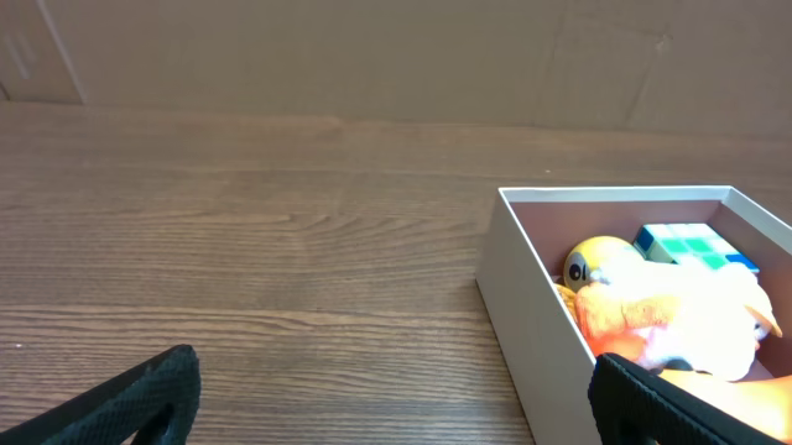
Quick one: is the orange toy near (755,401) leftward of the tool tip? -> no
How far must the jaws travel forward to reach the level of the yellow ball toy near (598,249) (centimeters)? -> 18.9
How far is it, along the gripper's heading, from the fingertips to the cube near (688,245) (centimeters)? -> 19.6
If the hand keeps moving straight where it points, how far until the fingertips are level with the orange toy near (755,401) (centimeters)? -> 7.4
In this picture, the yellow ball toy near (598,249) is left of the gripper or right? -> right
left or right of the jaws: the cube near (688,245) -> right
